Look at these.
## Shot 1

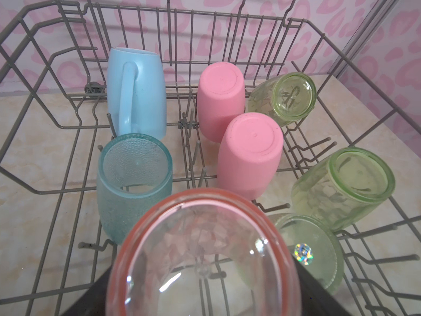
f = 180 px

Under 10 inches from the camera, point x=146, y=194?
Yep

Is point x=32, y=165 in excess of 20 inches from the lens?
Nope

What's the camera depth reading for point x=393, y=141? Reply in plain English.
The estimated depth of point x=393, y=141 from the camera is 18.1 inches.

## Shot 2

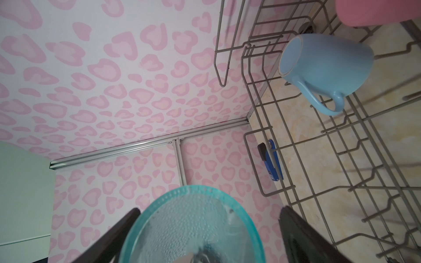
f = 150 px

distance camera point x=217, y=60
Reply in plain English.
Along the camera's viewing axis, point x=217, y=60 is 17.5 inches out.

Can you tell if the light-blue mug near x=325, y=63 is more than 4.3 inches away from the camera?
Yep

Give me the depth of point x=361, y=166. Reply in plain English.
Point x=361, y=166 sits 11.9 inches from the camera.

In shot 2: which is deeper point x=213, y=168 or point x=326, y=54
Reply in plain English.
Checking point x=213, y=168 against point x=326, y=54, the farther from the camera turns out to be point x=213, y=168.

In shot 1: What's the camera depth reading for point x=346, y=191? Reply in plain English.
Relative to the camera, point x=346, y=191 sits at a depth of 7.5 inches.

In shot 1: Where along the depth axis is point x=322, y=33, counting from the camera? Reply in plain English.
Point x=322, y=33 has a depth from the camera of 12.3 inches.

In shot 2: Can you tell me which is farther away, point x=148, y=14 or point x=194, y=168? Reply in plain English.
Of point x=148, y=14 and point x=194, y=168, the one sitting further away is point x=194, y=168.

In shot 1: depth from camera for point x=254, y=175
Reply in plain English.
The camera is separated from point x=254, y=175 by 7.4 inches.

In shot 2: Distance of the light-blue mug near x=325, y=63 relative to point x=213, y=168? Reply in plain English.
The distance of point x=213, y=168 from the light-blue mug near x=325, y=63 is about 23.9 inches.

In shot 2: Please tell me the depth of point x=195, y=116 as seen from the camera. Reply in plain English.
The camera depth at point x=195, y=116 is 26.8 inches.

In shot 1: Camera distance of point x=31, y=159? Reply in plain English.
The camera sees point x=31, y=159 at a depth of 11.0 inches.

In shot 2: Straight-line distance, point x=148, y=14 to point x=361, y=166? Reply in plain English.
A string stretched from point x=148, y=14 to point x=361, y=166 would measure 20.9 inches.

